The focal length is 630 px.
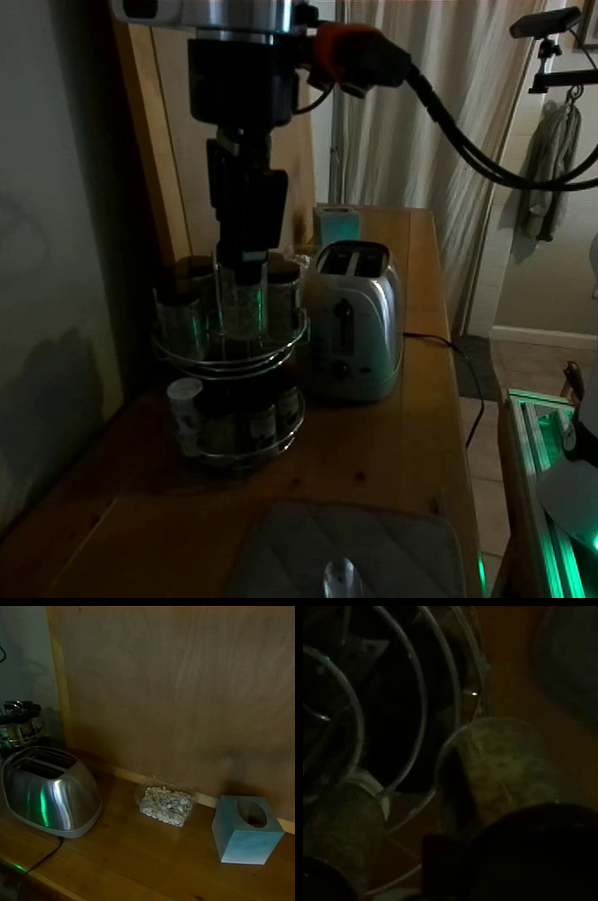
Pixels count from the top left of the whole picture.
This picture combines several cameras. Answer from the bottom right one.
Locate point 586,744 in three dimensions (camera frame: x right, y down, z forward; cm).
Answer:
(9.4, -0.6, 44.1)

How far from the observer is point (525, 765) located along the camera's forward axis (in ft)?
0.629

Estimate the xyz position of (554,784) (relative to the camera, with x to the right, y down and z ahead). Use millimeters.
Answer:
(30, 9, 182)

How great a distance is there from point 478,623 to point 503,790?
0.255 m

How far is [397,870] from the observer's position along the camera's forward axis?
48.1cm

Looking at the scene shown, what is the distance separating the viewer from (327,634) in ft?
0.875

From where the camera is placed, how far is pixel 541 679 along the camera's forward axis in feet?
1.392

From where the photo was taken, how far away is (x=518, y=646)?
16.57 inches

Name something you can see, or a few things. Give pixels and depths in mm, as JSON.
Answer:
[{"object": "rack", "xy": [414, 646], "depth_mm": 285}, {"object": "held bottle", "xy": [506, 771], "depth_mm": 189}]

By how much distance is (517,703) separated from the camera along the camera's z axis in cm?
43.3

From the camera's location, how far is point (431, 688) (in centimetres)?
29.2

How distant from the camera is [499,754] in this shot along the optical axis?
20.2 centimetres
